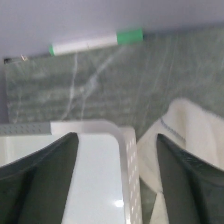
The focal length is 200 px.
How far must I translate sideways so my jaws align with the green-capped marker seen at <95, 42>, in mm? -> left 31
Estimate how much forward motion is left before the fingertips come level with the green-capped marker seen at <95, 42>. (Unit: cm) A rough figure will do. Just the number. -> 14
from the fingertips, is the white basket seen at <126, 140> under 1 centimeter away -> No
